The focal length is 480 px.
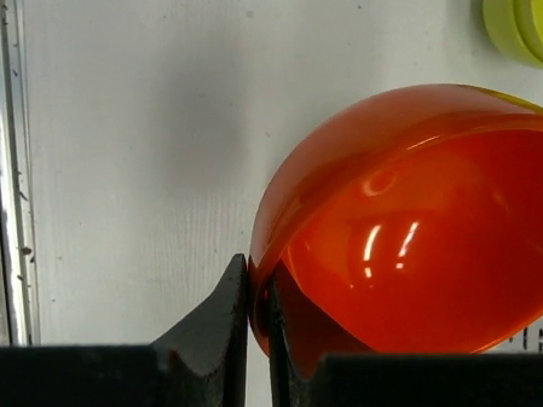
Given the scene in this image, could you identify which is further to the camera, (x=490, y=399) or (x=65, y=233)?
(x=65, y=233)

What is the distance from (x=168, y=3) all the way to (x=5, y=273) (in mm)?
210

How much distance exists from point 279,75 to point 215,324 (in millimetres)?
287

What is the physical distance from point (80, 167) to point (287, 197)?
23.4 cm

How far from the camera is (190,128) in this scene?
1.095ft

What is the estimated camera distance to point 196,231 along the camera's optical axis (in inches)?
13.75

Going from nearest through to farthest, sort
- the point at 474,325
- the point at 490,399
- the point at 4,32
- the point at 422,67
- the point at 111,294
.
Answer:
the point at 490,399 < the point at 474,325 < the point at 4,32 < the point at 111,294 < the point at 422,67

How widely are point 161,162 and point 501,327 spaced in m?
0.238

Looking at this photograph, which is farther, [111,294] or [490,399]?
[111,294]

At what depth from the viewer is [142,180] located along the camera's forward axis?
1.080 feet

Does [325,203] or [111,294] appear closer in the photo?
[325,203]

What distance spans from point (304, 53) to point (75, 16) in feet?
0.523

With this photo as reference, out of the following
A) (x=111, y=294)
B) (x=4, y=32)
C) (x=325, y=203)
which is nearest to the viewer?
(x=325, y=203)

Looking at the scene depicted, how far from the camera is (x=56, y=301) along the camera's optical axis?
32.4 centimetres

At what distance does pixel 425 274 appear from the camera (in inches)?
7.28

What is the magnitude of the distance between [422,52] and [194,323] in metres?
0.359

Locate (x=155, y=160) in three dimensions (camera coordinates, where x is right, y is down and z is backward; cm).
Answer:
(-8.1, -3.0, -33.0)

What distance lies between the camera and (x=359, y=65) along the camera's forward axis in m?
0.369

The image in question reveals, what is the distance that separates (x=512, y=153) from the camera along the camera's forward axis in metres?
0.157

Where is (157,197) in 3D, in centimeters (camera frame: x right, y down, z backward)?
(-8.0, -0.4, -33.5)

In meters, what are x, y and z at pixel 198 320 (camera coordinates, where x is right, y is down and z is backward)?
(-0.014, 0.022, -0.090)

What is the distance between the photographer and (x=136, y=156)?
1.066 ft

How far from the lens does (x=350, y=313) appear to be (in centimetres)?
17.9
